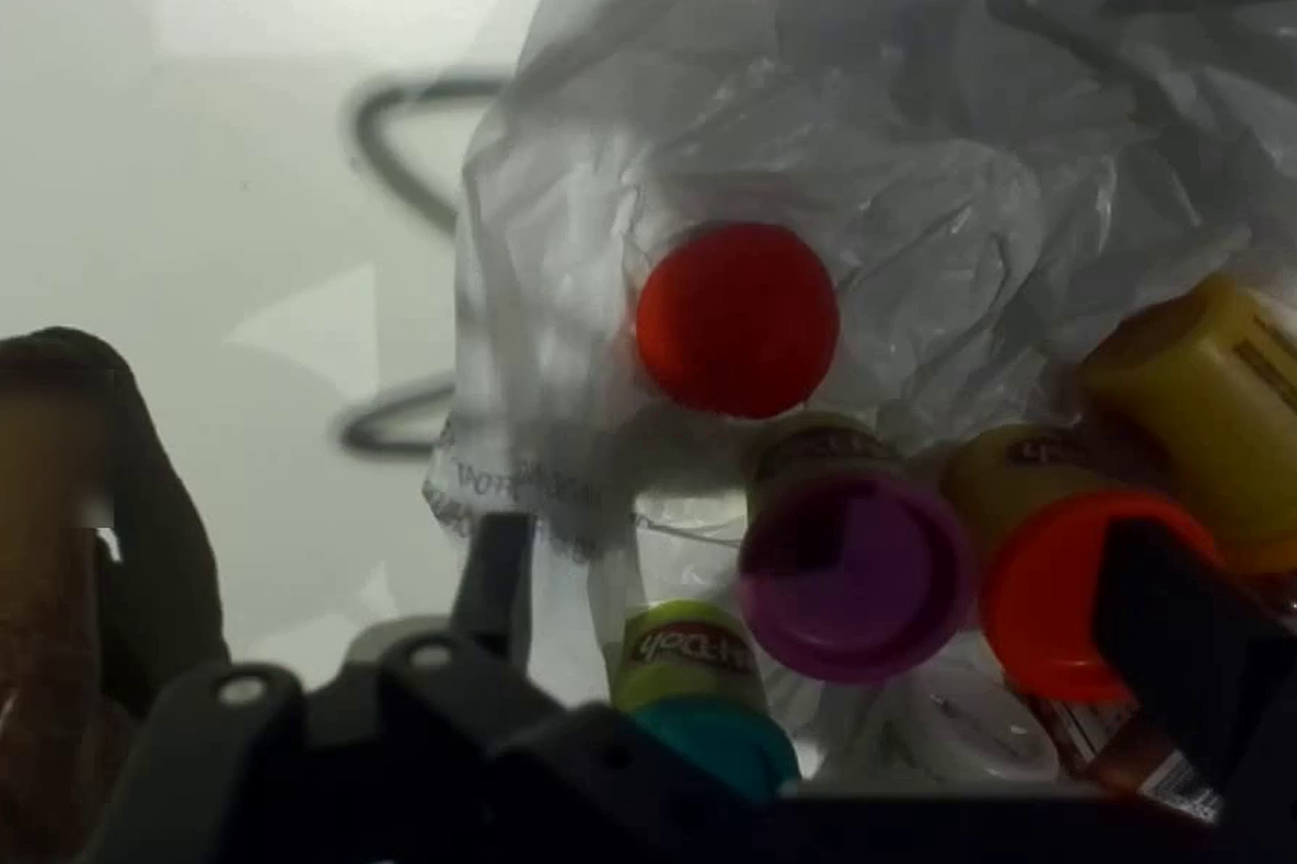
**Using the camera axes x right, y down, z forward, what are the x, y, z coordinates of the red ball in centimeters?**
(2.5, -2.2, 22.2)

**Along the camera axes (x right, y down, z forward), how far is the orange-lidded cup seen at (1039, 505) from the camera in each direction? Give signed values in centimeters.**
(9.2, 2.2, 23.0)

